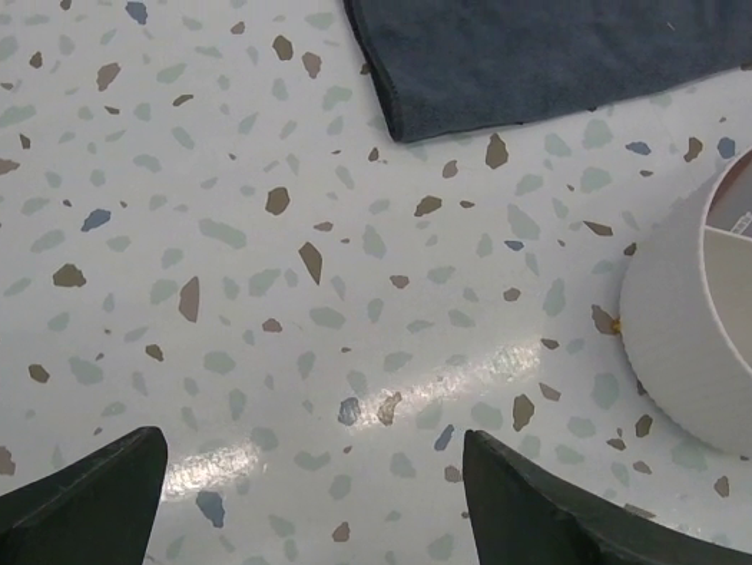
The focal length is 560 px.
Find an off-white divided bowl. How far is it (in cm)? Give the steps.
Pixel: (732, 278)
Opposite edges: (706, 184), (706, 442)
Size in pixels = 442 − 184 = 258 px
True size ≈ 12.5 cm
Distance from the camera = focal length × true size / size in pixels = 560 × 12.5 / 258 = 27.1 cm
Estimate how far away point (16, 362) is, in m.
0.31
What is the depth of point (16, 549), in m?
0.08
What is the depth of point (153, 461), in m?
0.14
